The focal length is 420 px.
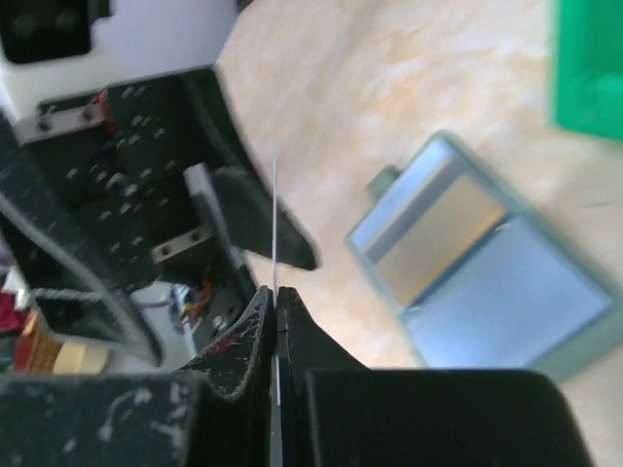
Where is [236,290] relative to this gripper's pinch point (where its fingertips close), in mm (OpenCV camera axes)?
(-65, 35, 269)

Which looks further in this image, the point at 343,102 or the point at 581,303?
the point at 343,102

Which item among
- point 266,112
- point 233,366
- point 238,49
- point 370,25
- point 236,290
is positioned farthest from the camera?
point 238,49

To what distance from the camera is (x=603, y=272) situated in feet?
0.658

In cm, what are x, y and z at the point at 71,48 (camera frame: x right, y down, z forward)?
(-11.5, -8.9, 19.5)

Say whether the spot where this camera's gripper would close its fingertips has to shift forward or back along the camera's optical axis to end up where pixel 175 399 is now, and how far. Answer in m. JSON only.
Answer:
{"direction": "back", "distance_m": 0.117}

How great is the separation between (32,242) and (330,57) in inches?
12.15

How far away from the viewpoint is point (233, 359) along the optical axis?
0.271 ft

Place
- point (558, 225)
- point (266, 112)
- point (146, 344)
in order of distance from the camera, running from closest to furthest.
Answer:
point (146, 344), point (558, 225), point (266, 112)

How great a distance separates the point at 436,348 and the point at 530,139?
0.423ft

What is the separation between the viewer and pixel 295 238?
19.3 centimetres

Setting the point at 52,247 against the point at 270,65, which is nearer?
the point at 52,247

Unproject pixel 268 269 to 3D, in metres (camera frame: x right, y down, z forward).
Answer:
(-0.042, 0.034, 0.402)

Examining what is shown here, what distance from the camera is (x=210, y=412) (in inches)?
1.46

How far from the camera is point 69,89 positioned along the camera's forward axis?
0.197 metres

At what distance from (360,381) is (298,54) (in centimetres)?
44.9

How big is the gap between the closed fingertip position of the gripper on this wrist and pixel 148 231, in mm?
107

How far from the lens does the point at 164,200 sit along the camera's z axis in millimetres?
223

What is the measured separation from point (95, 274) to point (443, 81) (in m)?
0.251

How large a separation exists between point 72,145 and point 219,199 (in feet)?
0.250

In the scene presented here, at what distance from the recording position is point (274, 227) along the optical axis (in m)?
0.199

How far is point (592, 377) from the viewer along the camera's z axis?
195mm

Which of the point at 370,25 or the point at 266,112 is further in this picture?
the point at 266,112

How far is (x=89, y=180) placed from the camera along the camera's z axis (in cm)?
19.9

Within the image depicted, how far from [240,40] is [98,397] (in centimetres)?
58.5

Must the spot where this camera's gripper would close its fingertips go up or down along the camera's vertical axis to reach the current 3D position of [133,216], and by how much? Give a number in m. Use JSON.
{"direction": "up", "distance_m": 0.030}

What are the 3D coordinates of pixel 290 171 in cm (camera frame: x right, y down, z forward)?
(-2.1, -5.9, 40.5)
